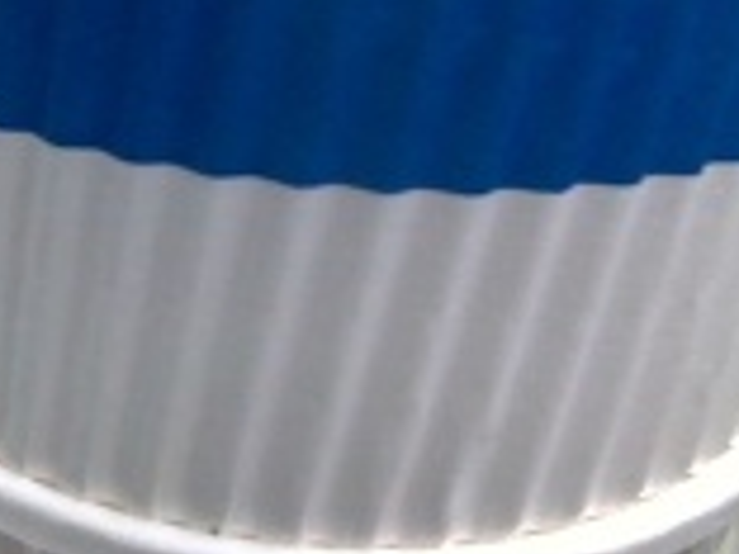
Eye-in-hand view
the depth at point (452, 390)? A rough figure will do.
5 centimeters
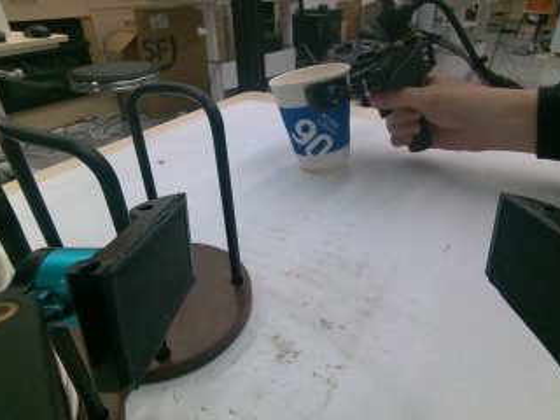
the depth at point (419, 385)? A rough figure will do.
19 centimeters
